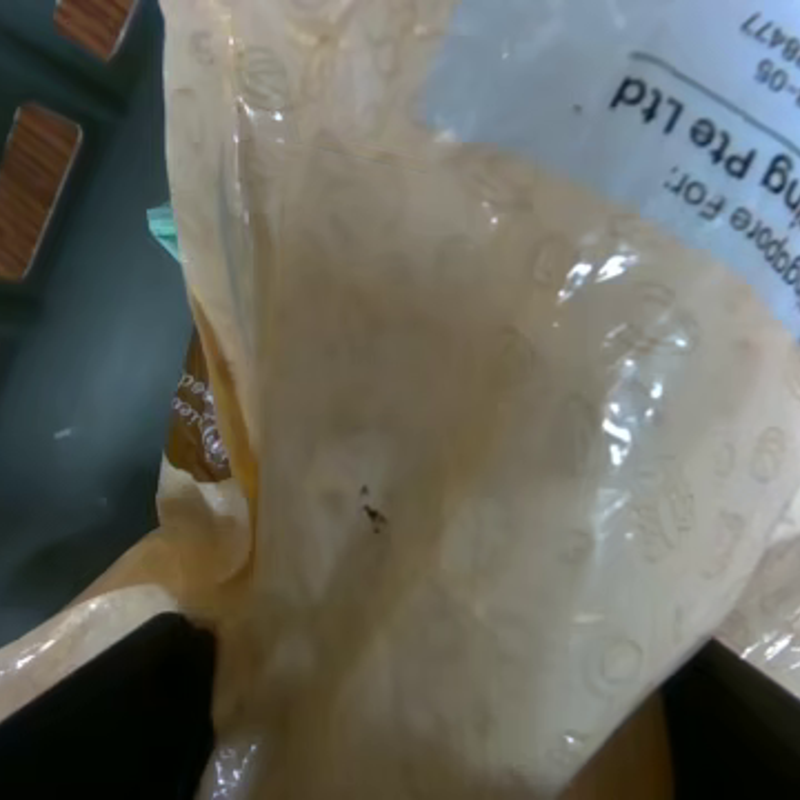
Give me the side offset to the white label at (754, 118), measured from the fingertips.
About 0.029 metres to the right.
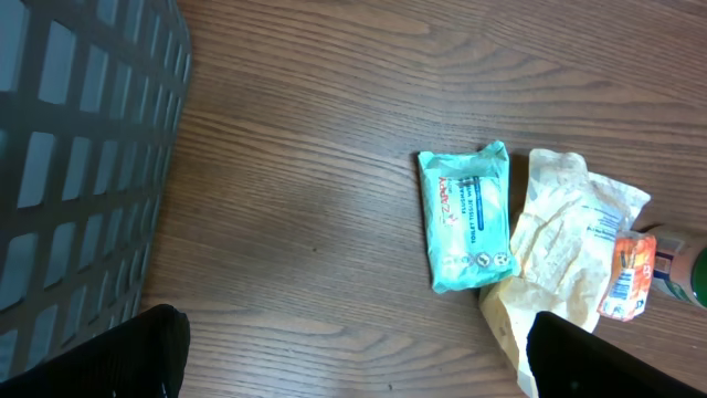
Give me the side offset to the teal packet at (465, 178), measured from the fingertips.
About 0.094 metres to the right.
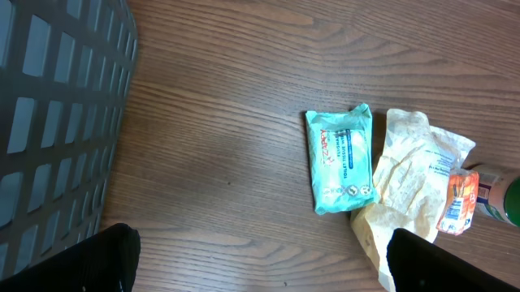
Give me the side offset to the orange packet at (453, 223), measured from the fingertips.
About 0.230 metres to the right.
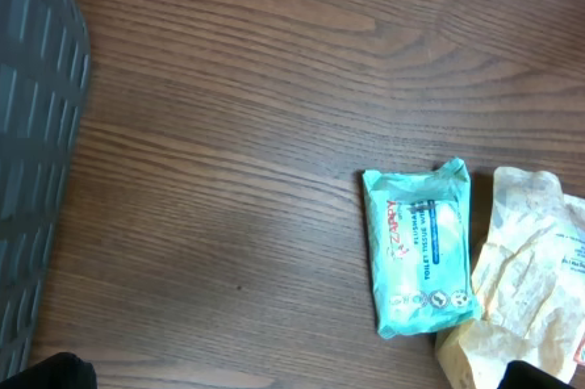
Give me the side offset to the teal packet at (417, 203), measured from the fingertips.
About 0.089 metres to the right.
